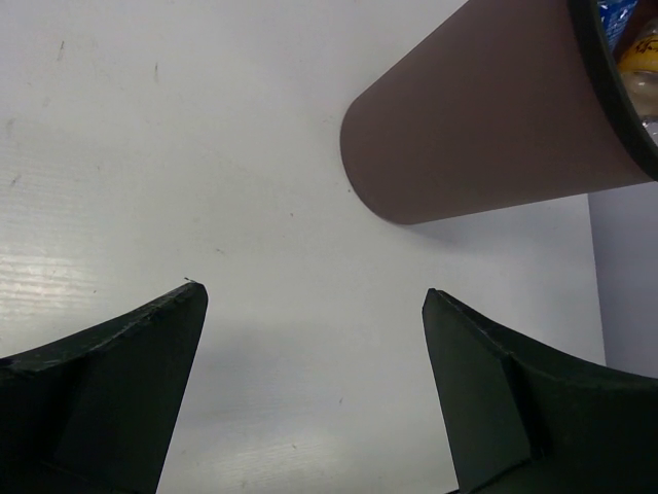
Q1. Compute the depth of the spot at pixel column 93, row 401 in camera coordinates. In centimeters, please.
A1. 8

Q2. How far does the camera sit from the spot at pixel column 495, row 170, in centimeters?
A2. 29

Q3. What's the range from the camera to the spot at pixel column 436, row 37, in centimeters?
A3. 31

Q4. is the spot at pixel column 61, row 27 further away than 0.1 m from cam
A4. yes

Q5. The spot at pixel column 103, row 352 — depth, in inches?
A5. 3

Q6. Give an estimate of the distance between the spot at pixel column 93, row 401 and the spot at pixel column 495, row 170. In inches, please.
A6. 11

